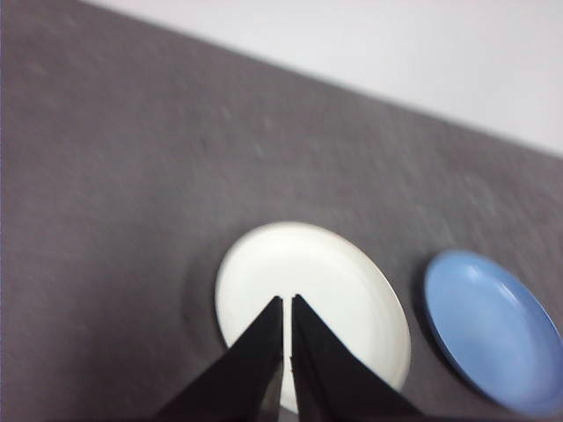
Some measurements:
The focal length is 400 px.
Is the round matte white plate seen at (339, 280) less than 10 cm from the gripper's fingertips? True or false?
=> false
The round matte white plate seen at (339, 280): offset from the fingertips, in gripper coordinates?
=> 5.7 cm to the right; 15.9 cm down; 28.8 cm forward
